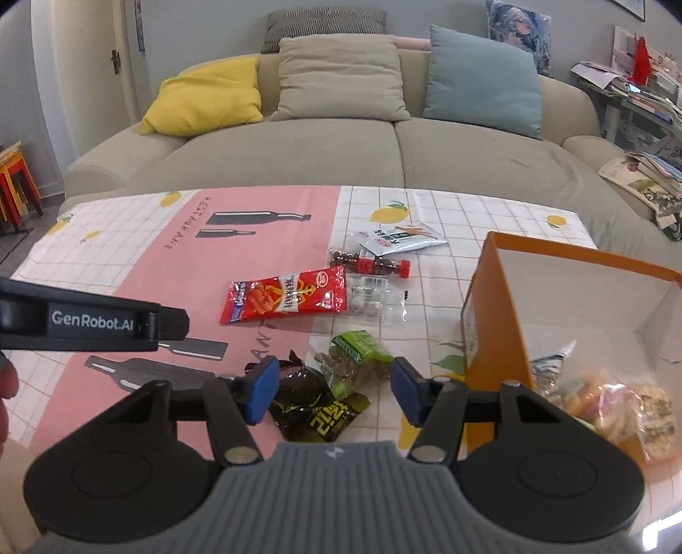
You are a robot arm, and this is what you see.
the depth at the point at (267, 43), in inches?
39.8 inches.
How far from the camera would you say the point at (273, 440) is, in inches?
9.3 inches.
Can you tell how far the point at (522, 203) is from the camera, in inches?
21.2 inches.
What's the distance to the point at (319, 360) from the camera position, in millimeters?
274 millimeters.
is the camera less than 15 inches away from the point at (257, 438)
Yes.
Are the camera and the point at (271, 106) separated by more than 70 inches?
No.
